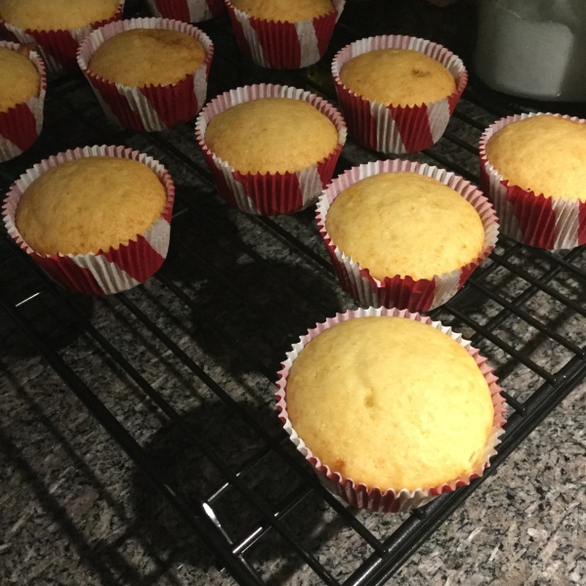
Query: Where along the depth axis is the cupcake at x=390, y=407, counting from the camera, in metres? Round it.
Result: 0.28
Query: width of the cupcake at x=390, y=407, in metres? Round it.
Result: 0.07
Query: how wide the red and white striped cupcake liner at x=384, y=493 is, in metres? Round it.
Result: 0.07
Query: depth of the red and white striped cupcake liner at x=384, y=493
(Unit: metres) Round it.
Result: 0.28
